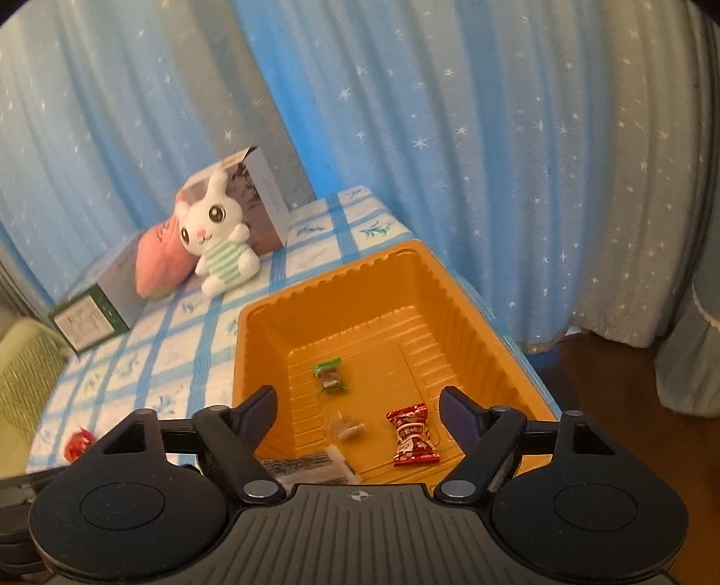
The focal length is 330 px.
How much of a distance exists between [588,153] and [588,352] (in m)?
0.728

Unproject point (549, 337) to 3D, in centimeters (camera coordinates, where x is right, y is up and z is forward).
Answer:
(66.1, -8.7, 103.6)

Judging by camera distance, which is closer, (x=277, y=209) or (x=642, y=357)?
(x=277, y=209)

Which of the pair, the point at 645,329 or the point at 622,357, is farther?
the point at 622,357

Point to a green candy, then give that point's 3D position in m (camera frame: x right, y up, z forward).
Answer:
(330, 374), at (-0.026, -0.059, 0.316)

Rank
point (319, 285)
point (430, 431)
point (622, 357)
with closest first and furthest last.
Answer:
point (430, 431), point (319, 285), point (622, 357)

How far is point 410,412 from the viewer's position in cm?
26.2

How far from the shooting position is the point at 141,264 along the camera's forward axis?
560 millimetres

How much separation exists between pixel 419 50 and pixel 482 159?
267 mm

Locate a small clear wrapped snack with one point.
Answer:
(346,427)

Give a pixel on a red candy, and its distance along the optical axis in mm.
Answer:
[412,434], 241 mm

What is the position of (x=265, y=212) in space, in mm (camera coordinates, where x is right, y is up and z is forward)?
(-159, 171, 546)

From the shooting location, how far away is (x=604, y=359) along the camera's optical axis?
3.215ft

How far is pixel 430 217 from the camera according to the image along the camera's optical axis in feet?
2.526

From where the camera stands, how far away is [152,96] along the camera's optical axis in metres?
0.592

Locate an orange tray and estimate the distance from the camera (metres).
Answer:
(486, 333), 0.232 metres

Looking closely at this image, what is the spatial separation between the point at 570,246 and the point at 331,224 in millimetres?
674

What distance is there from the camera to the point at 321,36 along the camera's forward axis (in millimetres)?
516

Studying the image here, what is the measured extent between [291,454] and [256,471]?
22.8 centimetres

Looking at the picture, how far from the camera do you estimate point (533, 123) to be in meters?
0.606

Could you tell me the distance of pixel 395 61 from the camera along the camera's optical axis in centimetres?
53.9
